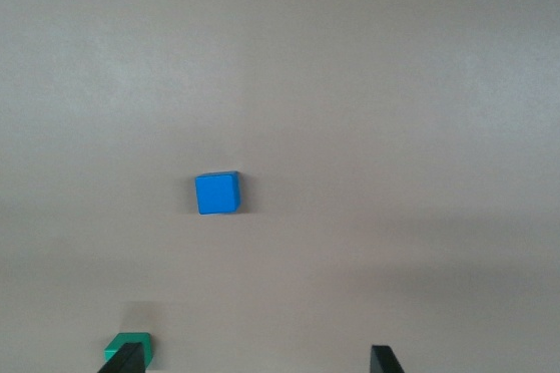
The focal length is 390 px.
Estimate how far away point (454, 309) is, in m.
0.582
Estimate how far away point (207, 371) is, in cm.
61.2
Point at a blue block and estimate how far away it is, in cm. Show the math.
Pixel: (216, 188)
Endpoints: (216, 172), (219, 213)
Apparent size = sqrt((219 - 216)^2 + (213 - 172)^2) = 41 px
Actual size: about 5.3 cm
Distance = focal length * actual size / apparent size = 390 * 5.3 / 41 = 50.4 cm
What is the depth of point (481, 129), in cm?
52.5
